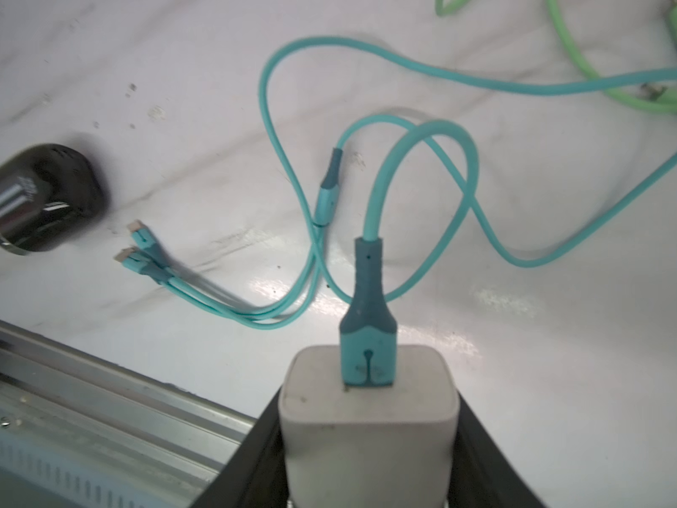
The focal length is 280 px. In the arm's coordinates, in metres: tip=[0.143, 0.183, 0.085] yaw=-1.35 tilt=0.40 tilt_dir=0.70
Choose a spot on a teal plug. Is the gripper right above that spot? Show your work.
Teal plug: pixel (367, 329)
Where the gripper would land: (370, 405)
Error right in the picture ≈ 0.005 m
Error up in the picture ≈ 0.036 m
Picture right, in the arm's axes = (cos(yaw), sin(yaw)) = (cos(-1.35), sin(-1.35)) = (0.219, -0.976)
Picture up, in the arm's axes = (-sin(yaw), cos(yaw)) = (0.976, 0.219)
Move = error right × picture right + error up × picture up = 0.005 × (0.219, -0.976) + 0.036 × (0.976, 0.219) = (0.036, 0.003) m
Target = tip + move = (0.143, 0.183) + (0.036, 0.003) = (0.179, 0.186) m
Distance to move = √(0.036² + 0.003²) = 0.036 m
Lined up (within 0.02 m)? 0.036 ≥ 0.02, so no
